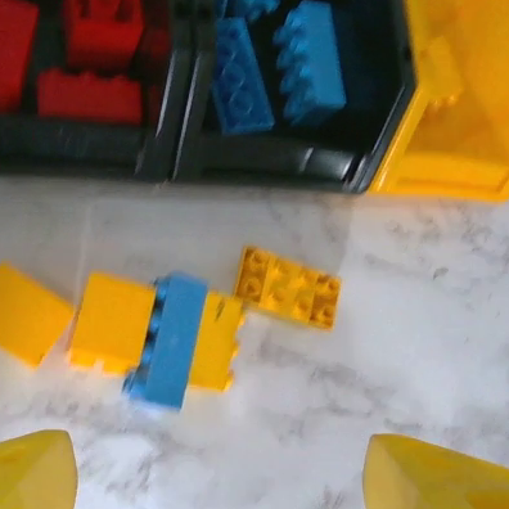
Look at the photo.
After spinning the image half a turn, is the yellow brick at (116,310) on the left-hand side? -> no
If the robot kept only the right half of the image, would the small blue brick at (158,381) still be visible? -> no
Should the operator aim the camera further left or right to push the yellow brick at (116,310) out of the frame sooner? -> right
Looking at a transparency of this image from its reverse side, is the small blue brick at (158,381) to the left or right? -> right
